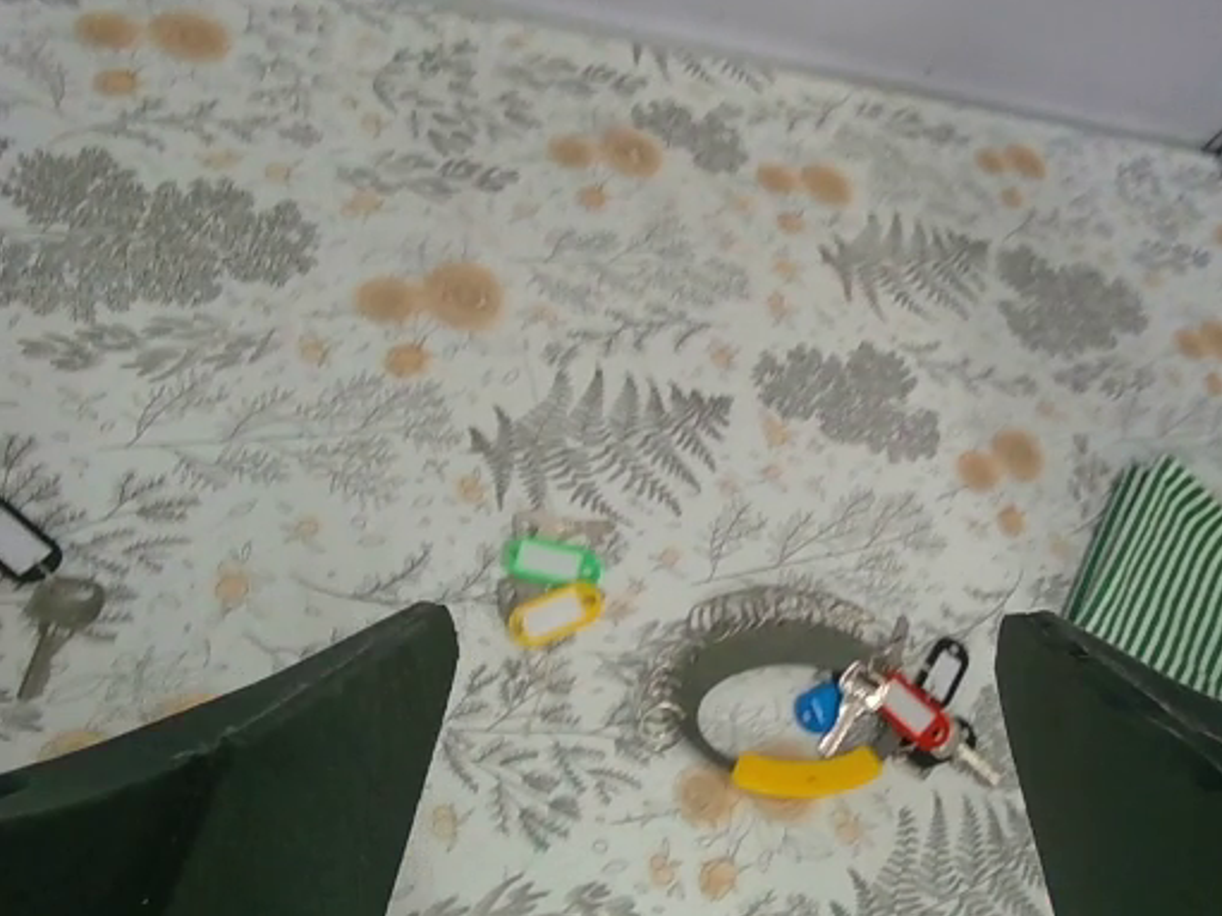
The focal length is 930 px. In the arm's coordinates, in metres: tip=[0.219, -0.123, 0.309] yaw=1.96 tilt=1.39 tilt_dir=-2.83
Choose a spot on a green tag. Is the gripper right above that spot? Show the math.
Green tag: at (534, 560)
Spot straight below the gripper: (470, 869)
Offset right in the picture ≈ 0.011 m
Offset up in the picture ≈ 0.145 m
Picture right, in the arm's axes = (cos(yaw), sin(yaw)) = (cos(1.96), sin(1.96)) = (-0.379, 0.925)
Picture up, in the arm's axes = (-sin(yaw), cos(yaw)) = (-0.925, -0.379)
Move = offset right × picture right + offset up × picture up = 0.011 × (-0.379, 0.925) + 0.145 × (-0.925, -0.379) = (-0.138, -0.045) m
Goal = tip + move = (0.219, -0.123) + (-0.138, -0.045) = (0.081, -0.168) m
Length of the move = √((-0.138)² + (-0.045)²) = 0.145 m
Lined up (within 0.02 m)? 0.145 ≥ 0.02, so no
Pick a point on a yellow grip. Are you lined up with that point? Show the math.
Yellow grip: at (756, 776)
Spot straight below the gripper: (470, 869)
Offset right in the picture ≈ 0.125 m
Offset up in the picture ≈ 0.046 m
Picture right, in the arm's axes = (cos(yaw), sin(yaw)) = (cos(1.96), sin(1.96)) = (-0.379, 0.925)
Picture up, in the arm's axes = (-sin(yaw), cos(yaw)) = (-0.925, -0.379)
Move = offset right × picture right + offset up × picture up = 0.125 × (-0.379, 0.925) + 0.046 × (-0.925, -0.379) = (-0.090, 0.098) m
Goal = tip + move = (0.219, -0.123) + (-0.090, 0.098) = (0.129, -0.025) m
Length of the move = √((-0.090)² + 0.098²) = 0.133 m
Lined up (within 0.02 m)? 0.133 ≥ 0.02, so no
